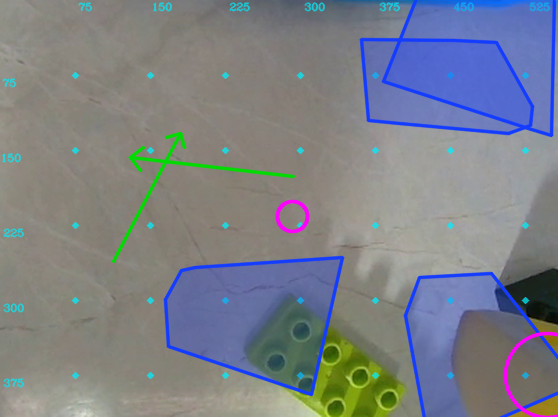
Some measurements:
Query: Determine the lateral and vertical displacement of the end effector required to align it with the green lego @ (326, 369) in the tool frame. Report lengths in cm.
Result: 5 centimetres to the right and 11 centimetres down, roughly.
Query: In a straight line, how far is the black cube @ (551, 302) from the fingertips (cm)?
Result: I estimate 20 centimetres.
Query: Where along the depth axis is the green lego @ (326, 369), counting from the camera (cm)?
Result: Looks like 22 centimetres.
